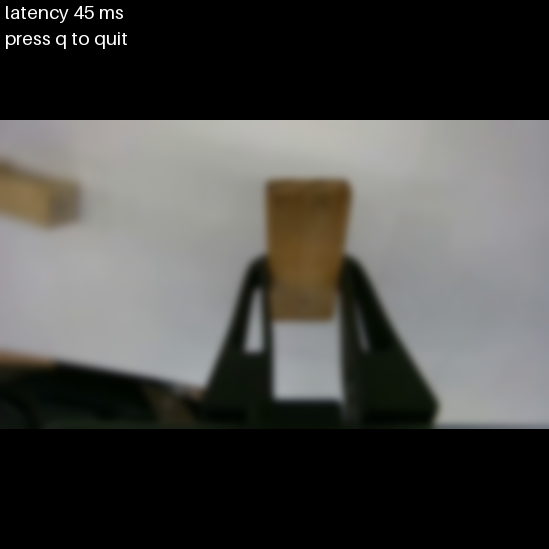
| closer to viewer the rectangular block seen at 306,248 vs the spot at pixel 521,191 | the rectangular block seen at 306,248 |
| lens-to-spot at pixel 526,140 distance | 221 mm |
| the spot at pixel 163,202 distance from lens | 249 mm |
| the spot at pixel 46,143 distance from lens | 235 mm |
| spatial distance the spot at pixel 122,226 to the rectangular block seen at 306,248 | 214 mm |
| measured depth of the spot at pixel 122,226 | 259 mm |
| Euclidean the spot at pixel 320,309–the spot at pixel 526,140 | 234 mm |
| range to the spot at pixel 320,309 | 137 mm |
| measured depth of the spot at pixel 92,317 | 298 mm |
